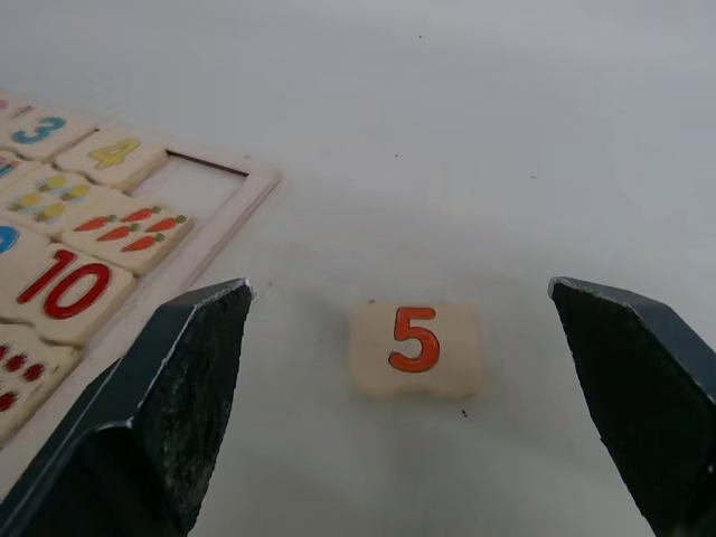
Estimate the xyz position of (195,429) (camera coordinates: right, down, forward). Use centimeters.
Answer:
(-2.5, 2.7, 6.9)

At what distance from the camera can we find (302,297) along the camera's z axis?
0.437 feet

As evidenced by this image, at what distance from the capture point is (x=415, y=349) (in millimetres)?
119

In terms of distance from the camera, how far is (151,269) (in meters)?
0.14

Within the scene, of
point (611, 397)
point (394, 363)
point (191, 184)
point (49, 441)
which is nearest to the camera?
point (49, 441)

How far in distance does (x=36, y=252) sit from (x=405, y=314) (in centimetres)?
12.1

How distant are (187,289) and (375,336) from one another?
6.1 cm

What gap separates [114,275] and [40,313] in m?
0.02

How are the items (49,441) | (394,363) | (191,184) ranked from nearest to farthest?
(49,441)
(394,363)
(191,184)

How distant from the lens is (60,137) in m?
0.18

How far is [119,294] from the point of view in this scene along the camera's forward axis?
0.13 metres

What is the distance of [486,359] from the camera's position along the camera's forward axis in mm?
118

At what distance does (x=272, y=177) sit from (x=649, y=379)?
13.9cm

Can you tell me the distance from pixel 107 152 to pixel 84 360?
0.10 metres

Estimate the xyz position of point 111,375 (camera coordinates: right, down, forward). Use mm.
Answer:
(-34, 17, 61)

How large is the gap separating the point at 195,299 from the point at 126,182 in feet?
0.35

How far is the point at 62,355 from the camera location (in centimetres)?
11.6

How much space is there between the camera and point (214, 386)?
77mm

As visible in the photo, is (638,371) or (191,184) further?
(191,184)

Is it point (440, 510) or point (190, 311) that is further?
point (440, 510)

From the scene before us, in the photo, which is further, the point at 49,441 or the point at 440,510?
the point at 440,510

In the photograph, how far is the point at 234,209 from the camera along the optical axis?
157 mm

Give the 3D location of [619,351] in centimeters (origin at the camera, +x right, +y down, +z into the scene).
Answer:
(4.8, 1.7, 7.5)
